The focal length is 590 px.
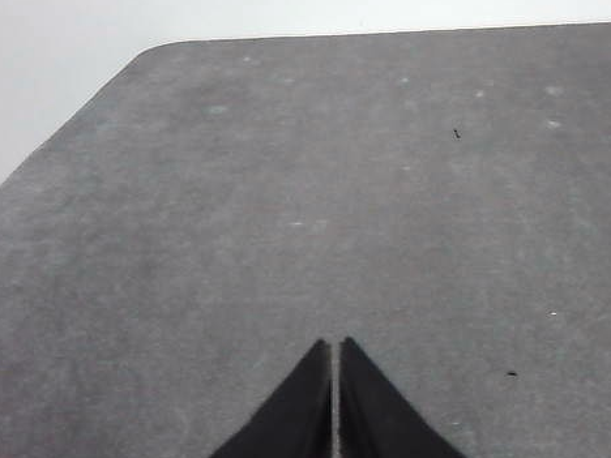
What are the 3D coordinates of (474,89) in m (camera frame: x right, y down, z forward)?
(0.154, -0.127, 0.530)

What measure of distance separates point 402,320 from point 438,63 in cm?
37.9

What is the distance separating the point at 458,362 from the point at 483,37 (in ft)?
1.602

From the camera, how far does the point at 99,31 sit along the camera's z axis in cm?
71.3

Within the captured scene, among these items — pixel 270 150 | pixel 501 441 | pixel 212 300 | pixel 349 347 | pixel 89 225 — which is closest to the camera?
pixel 349 347

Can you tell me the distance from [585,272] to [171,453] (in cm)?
22.5

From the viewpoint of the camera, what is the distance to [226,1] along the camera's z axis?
2.235 feet

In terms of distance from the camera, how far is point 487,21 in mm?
664

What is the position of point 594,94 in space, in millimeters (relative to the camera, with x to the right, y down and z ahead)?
(248, -116, 497)

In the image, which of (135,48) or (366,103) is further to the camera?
(135,48)

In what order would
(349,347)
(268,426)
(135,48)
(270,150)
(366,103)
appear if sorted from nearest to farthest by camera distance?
(268,426), (349,347), (270,150), (366,103), (135,48)

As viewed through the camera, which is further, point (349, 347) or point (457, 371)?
point (457, 371)

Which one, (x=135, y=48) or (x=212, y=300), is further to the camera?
(x=135, y=48)

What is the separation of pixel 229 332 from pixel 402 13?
496 millimetres

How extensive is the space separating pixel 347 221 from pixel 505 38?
390mm

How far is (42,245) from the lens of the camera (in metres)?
0.380

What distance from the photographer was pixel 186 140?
49.2 cm

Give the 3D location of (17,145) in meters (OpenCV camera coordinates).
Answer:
(-0.376, -0.110, 0.798)

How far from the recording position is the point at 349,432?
4.05 inches

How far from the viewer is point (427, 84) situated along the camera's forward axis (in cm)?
55.3

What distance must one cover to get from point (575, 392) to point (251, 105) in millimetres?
384

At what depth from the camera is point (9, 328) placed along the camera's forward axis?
0.319 m

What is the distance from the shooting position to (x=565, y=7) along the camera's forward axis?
0.648 meters
